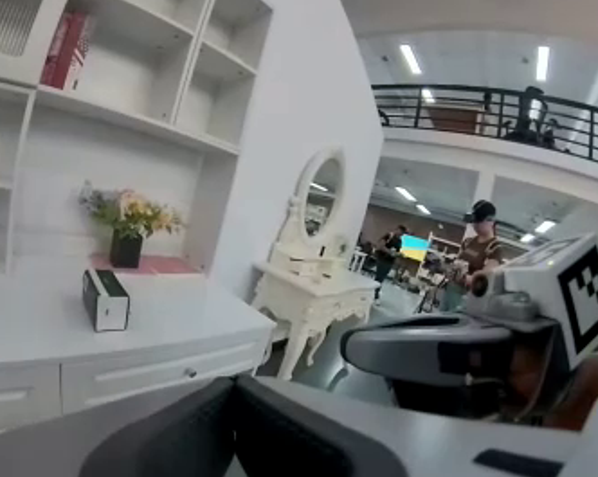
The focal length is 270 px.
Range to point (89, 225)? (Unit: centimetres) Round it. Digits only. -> 80
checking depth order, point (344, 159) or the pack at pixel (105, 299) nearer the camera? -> pack at pixel (105, 299)
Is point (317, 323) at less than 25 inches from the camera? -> nope
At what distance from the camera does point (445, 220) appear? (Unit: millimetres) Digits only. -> 5189
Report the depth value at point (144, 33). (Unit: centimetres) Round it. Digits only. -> 69
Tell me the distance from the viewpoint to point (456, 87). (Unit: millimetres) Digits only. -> 4174
